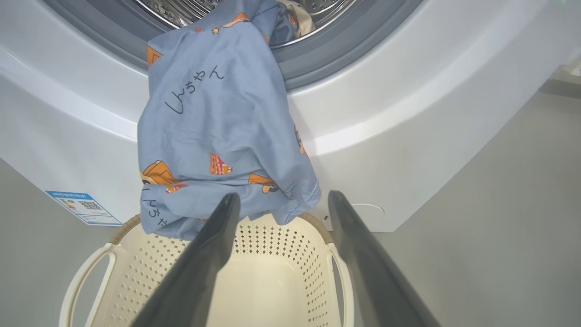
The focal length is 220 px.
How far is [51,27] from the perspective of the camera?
0.159 metres

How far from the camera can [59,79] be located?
190 mm

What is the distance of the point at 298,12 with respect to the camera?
0.279 m

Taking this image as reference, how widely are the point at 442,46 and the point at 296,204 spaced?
0.626 ft

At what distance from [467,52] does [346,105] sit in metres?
0.104

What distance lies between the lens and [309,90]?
0.209m

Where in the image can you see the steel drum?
(173,6)

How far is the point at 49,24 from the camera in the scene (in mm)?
157

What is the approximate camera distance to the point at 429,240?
0.419 m

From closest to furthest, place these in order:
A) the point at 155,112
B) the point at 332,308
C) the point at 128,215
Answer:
the point at 155,112 → the point at 332,308 → the point at 128,215

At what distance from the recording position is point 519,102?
19.7cm

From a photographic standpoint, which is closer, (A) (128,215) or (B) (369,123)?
(B) (369,123)

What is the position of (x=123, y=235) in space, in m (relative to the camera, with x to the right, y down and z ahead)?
(-0.204, 0.094, 0.271)

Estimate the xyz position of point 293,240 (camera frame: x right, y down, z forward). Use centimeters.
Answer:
(0.8, 12.7, 34.9)

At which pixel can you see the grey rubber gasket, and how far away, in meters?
(344, 49), 0.178 meters

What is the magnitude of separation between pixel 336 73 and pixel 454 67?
9.7cm

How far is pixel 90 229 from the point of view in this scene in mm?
410

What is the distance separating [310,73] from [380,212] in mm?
260

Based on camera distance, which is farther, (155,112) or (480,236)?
(480,236)
